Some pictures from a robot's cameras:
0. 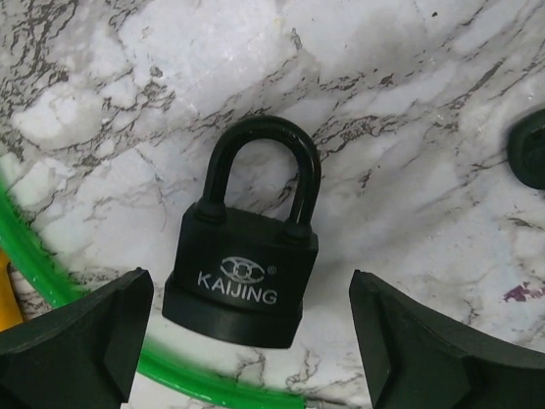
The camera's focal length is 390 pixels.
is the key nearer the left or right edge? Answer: right
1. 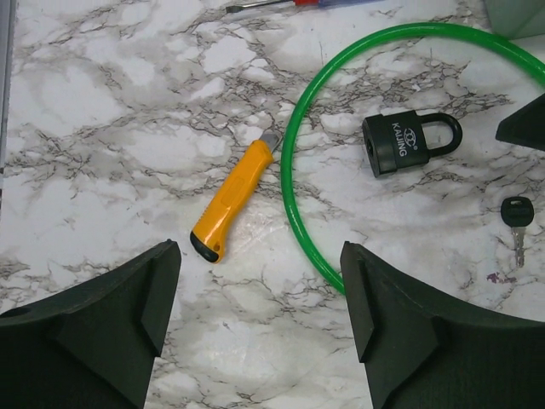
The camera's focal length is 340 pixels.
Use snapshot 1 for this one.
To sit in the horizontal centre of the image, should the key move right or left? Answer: left
